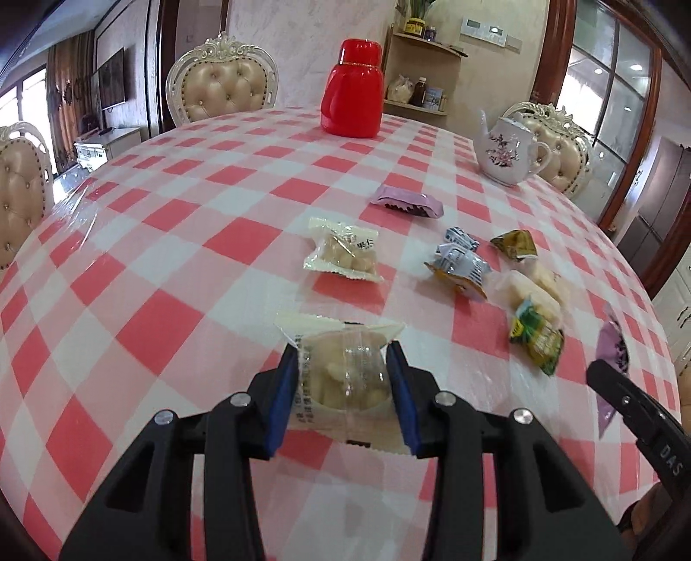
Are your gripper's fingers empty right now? No, they're holding a packet.
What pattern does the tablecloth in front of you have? It has a red, pink and white checked pattern.
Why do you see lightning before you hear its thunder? Light travels much faster through air than sound does.
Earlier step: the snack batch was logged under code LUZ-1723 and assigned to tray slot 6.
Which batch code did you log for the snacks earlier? The snacks were logged under batch code LUZ-1723.
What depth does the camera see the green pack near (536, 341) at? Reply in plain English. From where the picture was taken, the green pack near (536, 341) is about 16.8cm away.
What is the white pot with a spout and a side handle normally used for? It is normally used for brewing and pouring tea.
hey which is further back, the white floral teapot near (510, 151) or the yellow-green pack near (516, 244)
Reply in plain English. Depth comparison of the white floral teapot near (510, 151) and the yellow-green pack near (516, 244): the farther is the white floral teapot.
